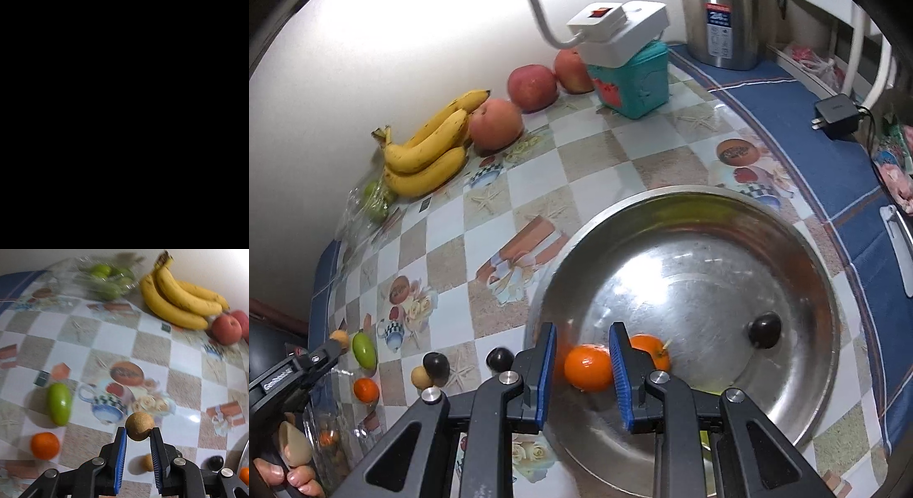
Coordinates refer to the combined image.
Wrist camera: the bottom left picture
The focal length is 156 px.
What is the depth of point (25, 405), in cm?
18.7
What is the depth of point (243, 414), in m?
0.260
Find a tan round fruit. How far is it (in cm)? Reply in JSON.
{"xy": [140, 427], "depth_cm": 12.0}
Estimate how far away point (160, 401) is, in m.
0.233
